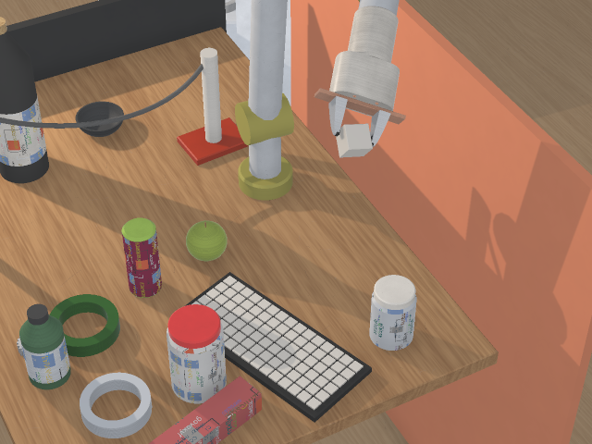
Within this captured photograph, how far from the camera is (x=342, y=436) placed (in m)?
2.880

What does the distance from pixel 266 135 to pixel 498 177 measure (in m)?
0.394

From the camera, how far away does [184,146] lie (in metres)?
2.277

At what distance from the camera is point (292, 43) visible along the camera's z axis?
2712 millimetres

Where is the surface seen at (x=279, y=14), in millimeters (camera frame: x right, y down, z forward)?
(-25, -317, 1918)

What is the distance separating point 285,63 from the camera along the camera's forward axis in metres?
3.322

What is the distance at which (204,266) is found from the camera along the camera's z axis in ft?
6.792

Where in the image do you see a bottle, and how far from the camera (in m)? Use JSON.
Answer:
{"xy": [44, 349], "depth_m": 1.820}

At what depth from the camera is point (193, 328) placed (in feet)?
5.858

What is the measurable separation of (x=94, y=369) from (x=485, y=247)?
0.739 metres

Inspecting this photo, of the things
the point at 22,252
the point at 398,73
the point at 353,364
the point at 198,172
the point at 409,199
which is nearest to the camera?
the point at 398,73

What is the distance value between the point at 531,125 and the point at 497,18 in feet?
7.245

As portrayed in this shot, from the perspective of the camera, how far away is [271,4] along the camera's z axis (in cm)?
189.6

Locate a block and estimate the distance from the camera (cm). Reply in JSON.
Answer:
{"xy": [354, 141], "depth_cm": 172.6}

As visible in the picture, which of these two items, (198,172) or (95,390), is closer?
(95,390)

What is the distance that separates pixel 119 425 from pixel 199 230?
381mm

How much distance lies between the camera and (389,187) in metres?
2.506

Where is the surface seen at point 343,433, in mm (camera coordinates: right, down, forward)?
(109, 486, 2886)

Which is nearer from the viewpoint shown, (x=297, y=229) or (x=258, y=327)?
(x=258, y=327)
